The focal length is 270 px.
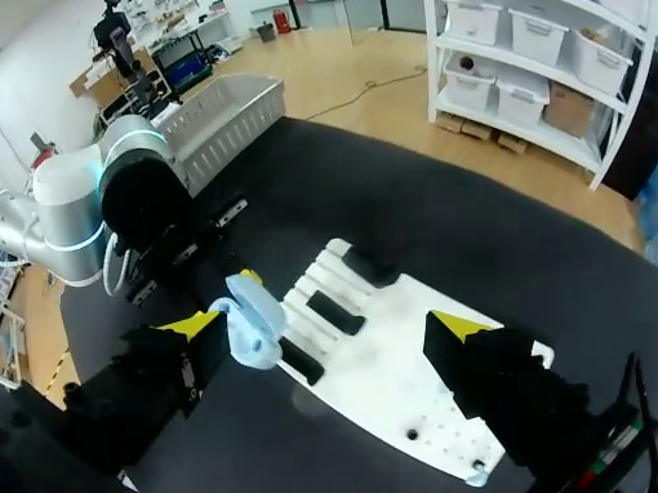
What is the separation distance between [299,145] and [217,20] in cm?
413.1

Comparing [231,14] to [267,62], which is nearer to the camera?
[267,62]

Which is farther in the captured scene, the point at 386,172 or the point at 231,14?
the point at 231,14

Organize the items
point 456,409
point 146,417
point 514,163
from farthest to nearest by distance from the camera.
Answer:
point 514,163
point 456,409
point 146,417

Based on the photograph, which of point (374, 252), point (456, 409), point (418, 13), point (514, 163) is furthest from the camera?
point (418, 13)

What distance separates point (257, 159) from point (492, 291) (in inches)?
16.39

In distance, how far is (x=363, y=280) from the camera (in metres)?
0.296

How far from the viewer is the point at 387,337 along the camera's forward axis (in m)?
0.260

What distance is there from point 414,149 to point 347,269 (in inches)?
52.52

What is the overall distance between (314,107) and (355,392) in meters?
1.975

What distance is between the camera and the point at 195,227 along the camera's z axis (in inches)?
7.88

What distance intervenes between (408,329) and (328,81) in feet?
7.496

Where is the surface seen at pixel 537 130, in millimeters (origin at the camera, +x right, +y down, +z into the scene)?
(1158, -609, 1083)

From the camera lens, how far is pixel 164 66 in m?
2.422

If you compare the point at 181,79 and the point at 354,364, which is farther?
the point at 181,79

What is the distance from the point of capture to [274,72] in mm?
2341

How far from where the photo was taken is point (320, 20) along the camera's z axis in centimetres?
285.1

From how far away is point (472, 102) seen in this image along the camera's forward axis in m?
1.225

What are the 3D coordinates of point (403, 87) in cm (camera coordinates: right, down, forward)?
(56.3, -120.2, 176.5)

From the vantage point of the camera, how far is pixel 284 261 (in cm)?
33.8

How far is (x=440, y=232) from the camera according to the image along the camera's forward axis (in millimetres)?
310

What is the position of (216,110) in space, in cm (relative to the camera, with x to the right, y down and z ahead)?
(-28.8, -33.5, 58.2)

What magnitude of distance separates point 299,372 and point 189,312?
0.600ft
